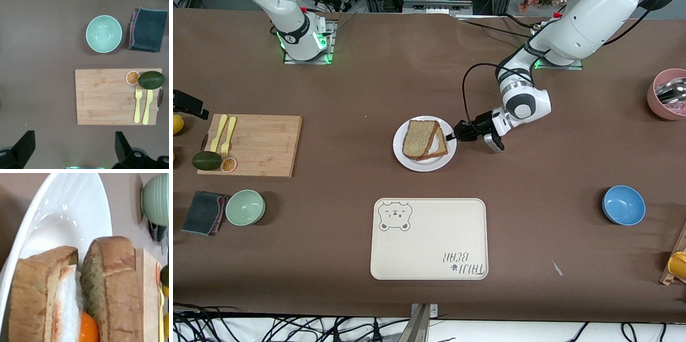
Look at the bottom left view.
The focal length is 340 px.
1. The egg at pixel (87, 338) — depth? Use cm. Roughly is fine.
About 20 centimeters
2. How much distance separates the camera from the point at (4, 289)? Use cm. Roughly is fine.
About 14 centimeters
3. Depth order question: does the point at (142, 269) come after the point at (61, 252) going away from the camera? (yes/no)
Yes
4. Which one is more distant from the lens: the point at (110, 332) or the point at (66, 229)?
The point at (66, 229)
5. Could you estimate how far the point at (126, 324) is from the camera? Use cm. Roughly is fine.
About 20 centimeters
6. What is the distance between the camera and the point at (93, 246)? Use cm. Roughly is fine.
About 21 centimeters
7. how far between the point at (142, 269) and the egg at pixel (87, 338)
Use cm. Roughly is fine.
About 51 centimeters
